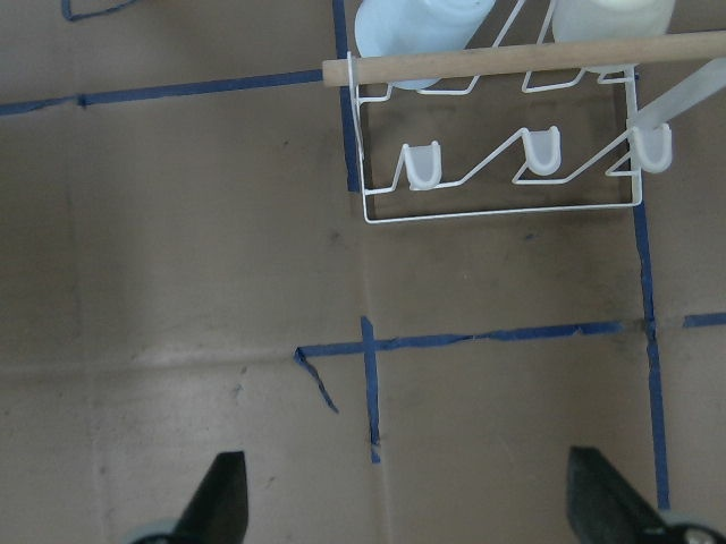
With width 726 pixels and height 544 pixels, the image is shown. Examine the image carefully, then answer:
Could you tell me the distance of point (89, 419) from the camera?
18.39 inches

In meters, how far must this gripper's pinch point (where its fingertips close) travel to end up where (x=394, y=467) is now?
0.316

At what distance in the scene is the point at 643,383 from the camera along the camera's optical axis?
1.460 feet

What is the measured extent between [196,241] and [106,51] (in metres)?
0.187

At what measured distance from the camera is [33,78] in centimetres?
46.7

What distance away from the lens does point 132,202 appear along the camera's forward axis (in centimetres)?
46.4

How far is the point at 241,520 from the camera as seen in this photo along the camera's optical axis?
13.9 centimetres

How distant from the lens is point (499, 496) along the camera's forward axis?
0.452 meters

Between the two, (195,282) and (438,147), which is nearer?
(438,147)

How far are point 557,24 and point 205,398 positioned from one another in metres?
0.400

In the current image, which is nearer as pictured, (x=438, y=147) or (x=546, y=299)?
(x=438, y=147)

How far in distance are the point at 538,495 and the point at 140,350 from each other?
1.205 ft

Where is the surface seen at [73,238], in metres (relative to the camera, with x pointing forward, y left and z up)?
(0.466, 0.259, 0.030)

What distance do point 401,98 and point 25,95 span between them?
33.4cm

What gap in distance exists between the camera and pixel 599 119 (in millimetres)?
445

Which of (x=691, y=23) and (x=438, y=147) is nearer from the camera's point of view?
(x=438, y=147)

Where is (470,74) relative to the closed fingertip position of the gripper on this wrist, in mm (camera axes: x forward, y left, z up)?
(117, -43, 162)

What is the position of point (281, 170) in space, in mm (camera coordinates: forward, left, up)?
(457, 72, 88)

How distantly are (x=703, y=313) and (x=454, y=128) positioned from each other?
0.261 metres

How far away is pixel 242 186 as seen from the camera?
459mm

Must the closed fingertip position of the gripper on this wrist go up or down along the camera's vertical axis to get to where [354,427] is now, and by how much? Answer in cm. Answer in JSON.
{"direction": "down", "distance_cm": 7.7}

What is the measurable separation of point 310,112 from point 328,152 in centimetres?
3.8

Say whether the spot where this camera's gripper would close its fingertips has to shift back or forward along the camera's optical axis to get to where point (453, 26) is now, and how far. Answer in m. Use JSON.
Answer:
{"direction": "forward", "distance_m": 0.152}

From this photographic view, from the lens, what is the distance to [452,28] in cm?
31.3

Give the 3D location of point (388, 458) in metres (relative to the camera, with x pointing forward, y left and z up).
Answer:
(0.456, -0.020, -0.161)
